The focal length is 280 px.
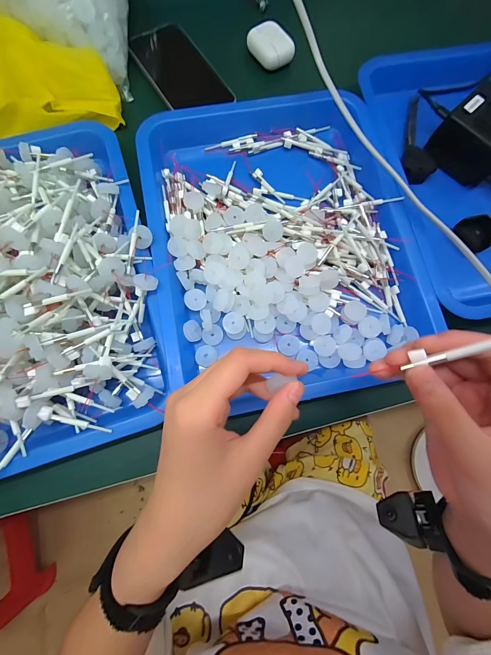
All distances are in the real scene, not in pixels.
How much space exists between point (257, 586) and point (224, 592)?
0.139 ft

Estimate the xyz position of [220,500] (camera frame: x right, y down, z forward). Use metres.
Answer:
(-0.014, 0.095, 0.154)

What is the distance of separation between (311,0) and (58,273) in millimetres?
557

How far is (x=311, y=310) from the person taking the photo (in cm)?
28.0

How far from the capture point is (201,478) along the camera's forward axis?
0.494 feet

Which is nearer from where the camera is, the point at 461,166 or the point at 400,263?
the point at 400,263

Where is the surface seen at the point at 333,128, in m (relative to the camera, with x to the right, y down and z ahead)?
(0.107, -0.242, 0.342)

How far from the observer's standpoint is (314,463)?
1.569 ft

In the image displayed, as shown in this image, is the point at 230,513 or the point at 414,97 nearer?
the point at 230,513

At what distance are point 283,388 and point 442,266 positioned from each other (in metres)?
0.22

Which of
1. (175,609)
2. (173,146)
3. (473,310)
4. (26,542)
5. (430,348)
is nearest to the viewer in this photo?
(430,348)

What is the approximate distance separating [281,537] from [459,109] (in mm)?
540

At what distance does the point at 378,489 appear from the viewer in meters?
0.46

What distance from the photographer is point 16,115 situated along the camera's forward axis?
30.4 cm

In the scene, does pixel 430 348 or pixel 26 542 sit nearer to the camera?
pixel 430 348

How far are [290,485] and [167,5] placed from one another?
2.386 ft

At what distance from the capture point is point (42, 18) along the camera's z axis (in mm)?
296

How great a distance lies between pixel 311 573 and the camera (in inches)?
13.49

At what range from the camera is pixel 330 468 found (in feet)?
1.55

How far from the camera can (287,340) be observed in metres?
0.28

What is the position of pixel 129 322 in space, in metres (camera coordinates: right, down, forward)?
(-0.109, -0.005, 0.264)

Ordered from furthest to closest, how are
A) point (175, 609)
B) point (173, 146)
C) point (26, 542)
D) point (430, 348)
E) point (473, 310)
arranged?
point (26, 542) → point (175, 609) → point (173, 146) → point (473, 310) → point (430, 348)

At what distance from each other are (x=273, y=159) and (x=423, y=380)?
296 mm
